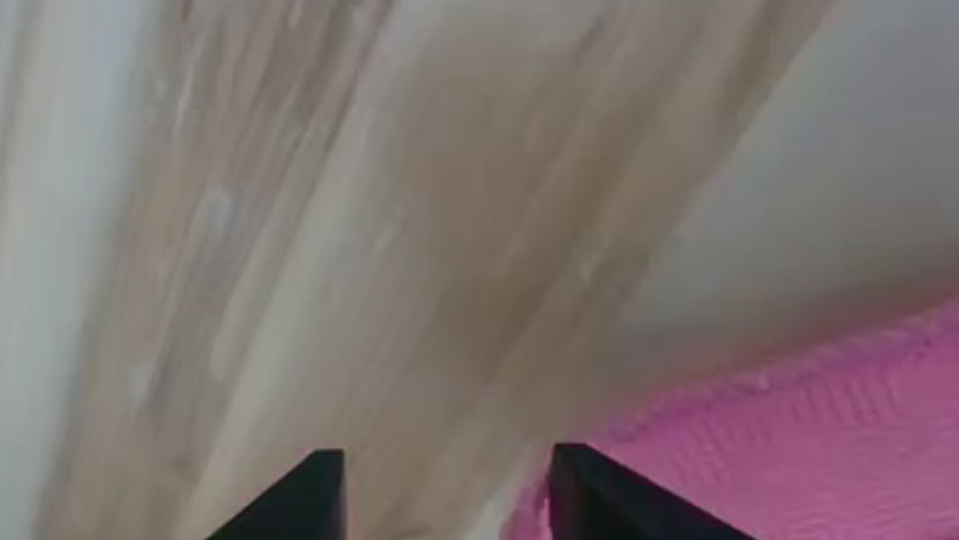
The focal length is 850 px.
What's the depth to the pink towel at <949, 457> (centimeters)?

I'd say 10.0 cm.

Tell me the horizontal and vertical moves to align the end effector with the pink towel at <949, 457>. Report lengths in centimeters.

It needs 6.0 cm to the right and 0.7 cm up.

